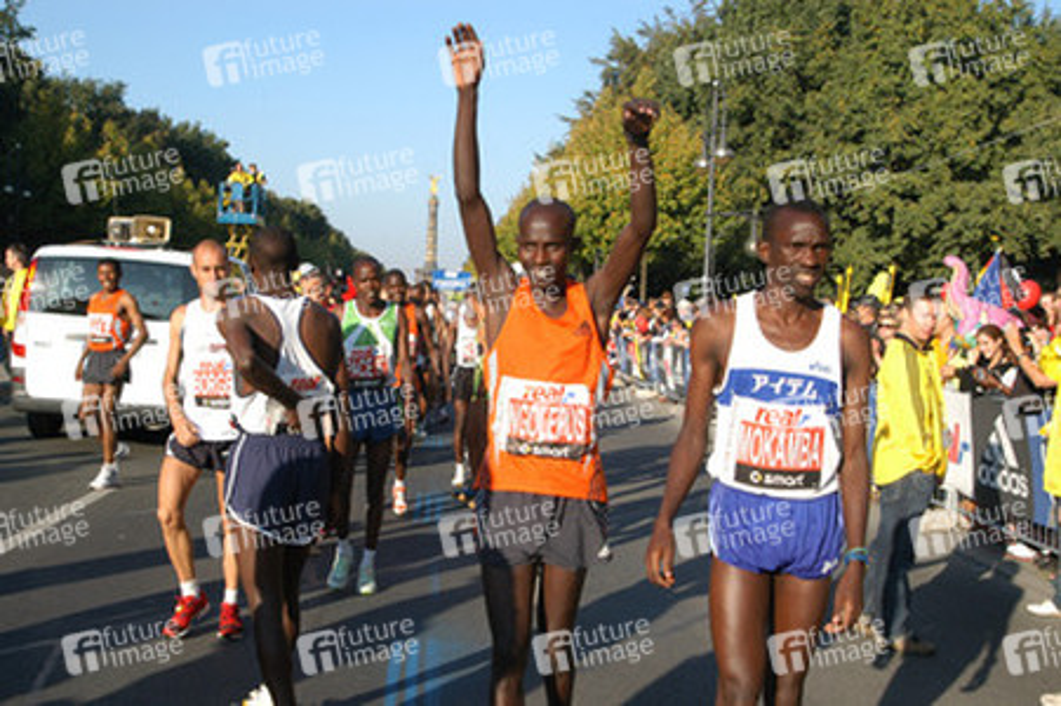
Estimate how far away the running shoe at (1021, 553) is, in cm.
945.4
